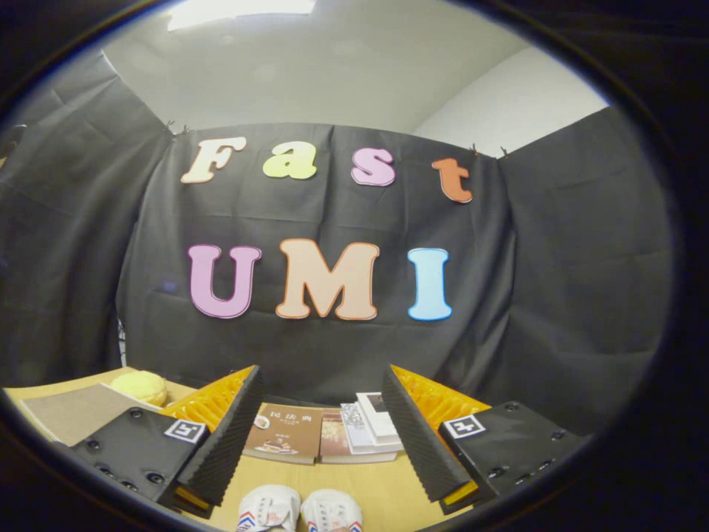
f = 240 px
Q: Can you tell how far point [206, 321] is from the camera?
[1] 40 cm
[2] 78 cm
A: 2
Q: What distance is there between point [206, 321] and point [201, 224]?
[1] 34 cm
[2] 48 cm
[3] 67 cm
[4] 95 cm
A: 2
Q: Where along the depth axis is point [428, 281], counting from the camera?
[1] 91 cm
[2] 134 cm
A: 1
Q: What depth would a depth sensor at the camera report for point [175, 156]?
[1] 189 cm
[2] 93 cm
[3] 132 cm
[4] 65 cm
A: 2
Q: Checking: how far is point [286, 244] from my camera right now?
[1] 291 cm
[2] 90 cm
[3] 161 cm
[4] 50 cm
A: 2
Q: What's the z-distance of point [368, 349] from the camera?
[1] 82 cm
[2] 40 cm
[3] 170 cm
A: 1
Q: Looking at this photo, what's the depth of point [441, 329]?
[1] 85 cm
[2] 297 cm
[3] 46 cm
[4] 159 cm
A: 1
